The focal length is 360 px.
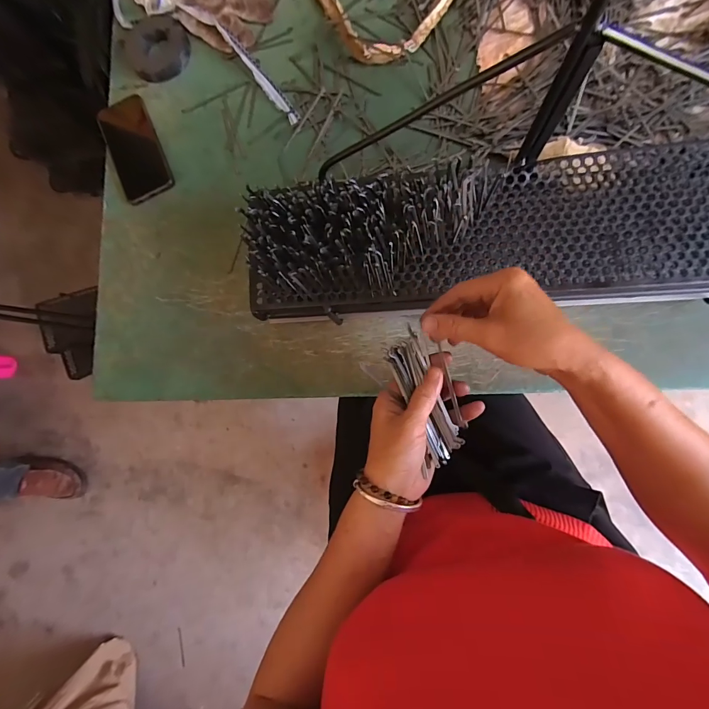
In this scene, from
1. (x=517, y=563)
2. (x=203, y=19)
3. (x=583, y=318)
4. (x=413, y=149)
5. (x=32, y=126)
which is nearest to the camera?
(x=517, y=563)

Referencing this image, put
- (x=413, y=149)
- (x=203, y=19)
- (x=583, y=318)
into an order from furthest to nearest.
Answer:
(x=203, y=19), (x=413, y=149), (x=583, y=318)

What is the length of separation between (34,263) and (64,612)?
1177mm

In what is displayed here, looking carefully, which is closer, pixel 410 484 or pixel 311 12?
pixel 410 484

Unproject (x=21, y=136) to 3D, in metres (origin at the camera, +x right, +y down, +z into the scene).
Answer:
(-0.989, -0.647, 1.071)

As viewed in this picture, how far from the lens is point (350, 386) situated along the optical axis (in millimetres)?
461

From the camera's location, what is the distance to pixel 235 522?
1095 millimetres

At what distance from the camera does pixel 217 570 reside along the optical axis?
1071 millimetres

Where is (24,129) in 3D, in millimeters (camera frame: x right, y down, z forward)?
(-972, -663, 1060)

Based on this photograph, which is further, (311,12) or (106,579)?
(106,579)

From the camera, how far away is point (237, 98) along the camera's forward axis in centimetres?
54.0

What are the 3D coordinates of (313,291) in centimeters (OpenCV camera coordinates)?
(-4.5, -6.9, 39.9)

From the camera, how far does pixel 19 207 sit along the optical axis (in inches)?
51.93

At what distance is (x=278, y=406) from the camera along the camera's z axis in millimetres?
1100

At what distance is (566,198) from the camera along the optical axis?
0.47 metres

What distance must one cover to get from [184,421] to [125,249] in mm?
738

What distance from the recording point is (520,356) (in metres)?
0.27

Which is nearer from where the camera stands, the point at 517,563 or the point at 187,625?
the point at 517,563

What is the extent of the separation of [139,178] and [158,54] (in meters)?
0.20

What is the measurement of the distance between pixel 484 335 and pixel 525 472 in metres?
0.23

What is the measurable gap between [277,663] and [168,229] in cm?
54.5

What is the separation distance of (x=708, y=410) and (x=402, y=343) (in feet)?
3.46

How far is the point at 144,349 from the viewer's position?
511 mm
